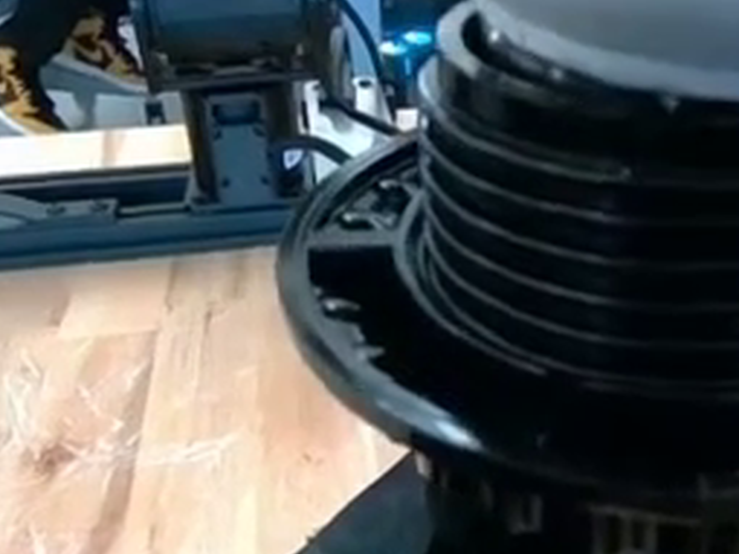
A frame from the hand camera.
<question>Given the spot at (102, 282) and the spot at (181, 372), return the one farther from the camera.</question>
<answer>the spot at (102, 282)</answer>
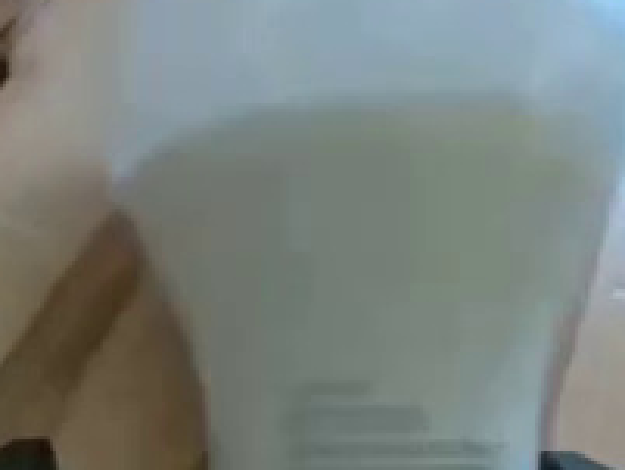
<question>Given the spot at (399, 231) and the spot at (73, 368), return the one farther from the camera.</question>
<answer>the spot at (73, 368)</answer>
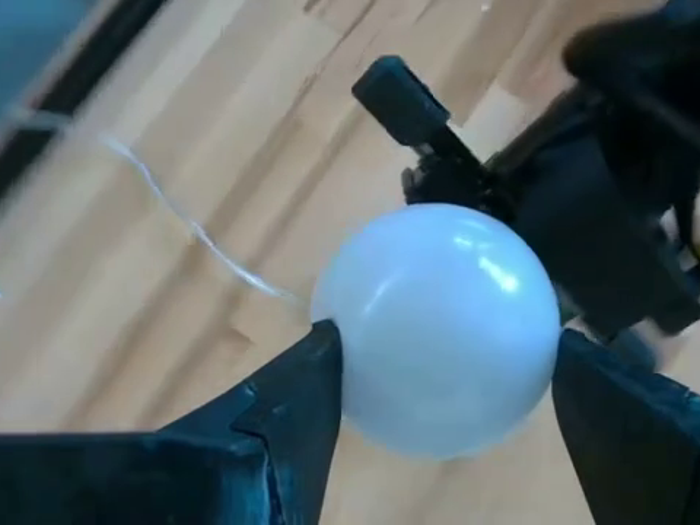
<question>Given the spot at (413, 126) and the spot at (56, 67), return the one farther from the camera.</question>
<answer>the spot at (56, 67)</answer>
